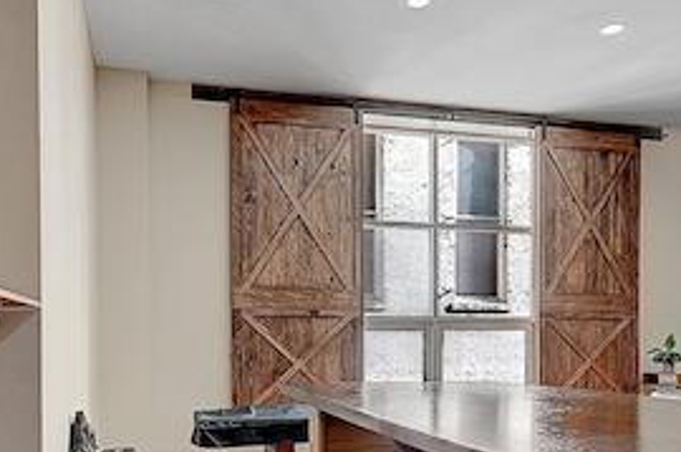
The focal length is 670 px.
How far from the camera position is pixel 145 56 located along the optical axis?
5176 millimetres

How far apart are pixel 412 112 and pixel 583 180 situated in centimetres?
187

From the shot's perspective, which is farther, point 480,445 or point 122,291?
point 122,291

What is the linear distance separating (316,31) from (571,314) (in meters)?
3.60

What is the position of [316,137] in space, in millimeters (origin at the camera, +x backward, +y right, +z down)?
(-5978, -218, -702)

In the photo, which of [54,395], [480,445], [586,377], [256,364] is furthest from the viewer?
[586,377]

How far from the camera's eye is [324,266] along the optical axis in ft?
19.1

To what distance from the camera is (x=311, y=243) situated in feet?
19.1

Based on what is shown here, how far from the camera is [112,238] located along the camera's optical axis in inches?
206

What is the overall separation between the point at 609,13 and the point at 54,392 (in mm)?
4098

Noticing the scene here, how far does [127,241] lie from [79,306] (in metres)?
1.50

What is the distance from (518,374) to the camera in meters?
6.42

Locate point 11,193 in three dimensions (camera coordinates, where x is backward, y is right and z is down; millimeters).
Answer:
(-2439, -1192, -104)

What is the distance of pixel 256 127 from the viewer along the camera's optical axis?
5.81 m

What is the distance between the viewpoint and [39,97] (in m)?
2.54

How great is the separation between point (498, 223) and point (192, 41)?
326cm

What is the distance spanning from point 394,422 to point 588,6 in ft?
12.9

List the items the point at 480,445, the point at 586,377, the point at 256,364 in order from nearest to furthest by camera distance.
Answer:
the point at 480,445
the point at 256,364
the point at 586,377

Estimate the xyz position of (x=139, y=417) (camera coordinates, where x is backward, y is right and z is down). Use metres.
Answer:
(-5.10, -1.60, 1.53)

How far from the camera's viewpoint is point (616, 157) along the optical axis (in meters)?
6.93

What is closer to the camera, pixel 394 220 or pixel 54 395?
pixel 54 395

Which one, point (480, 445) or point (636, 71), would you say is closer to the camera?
point (480, 445)

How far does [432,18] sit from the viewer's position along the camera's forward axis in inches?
187
